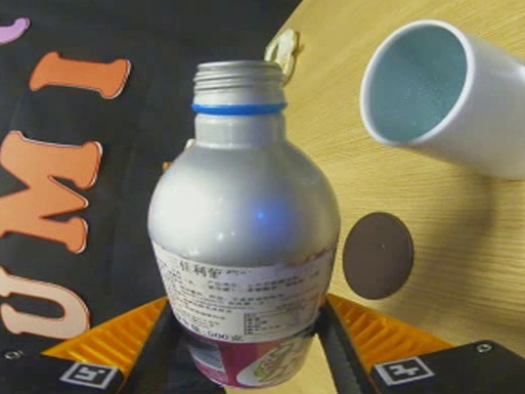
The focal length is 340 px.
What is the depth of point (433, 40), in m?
0.111
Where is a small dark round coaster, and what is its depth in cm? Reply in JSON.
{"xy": [380, 245], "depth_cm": 22.3}
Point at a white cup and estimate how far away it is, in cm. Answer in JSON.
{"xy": [471, 106], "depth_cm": 8.1}
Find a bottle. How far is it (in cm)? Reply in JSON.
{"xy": [244, 202], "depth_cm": 8.9}
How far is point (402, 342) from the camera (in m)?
0.090
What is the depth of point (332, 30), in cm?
35.5
